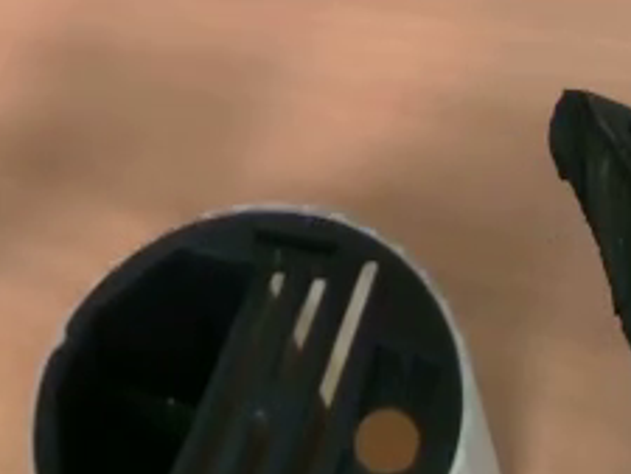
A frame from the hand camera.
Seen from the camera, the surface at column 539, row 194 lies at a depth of 0.58 metres.
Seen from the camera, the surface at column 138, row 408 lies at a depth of 0.33 metres.
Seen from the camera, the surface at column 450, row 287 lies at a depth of 0.56 metres.
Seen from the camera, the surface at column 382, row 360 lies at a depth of 0.31 metres.
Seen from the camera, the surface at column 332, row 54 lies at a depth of 0.69 metres.
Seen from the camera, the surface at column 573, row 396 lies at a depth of 0.51 metres.
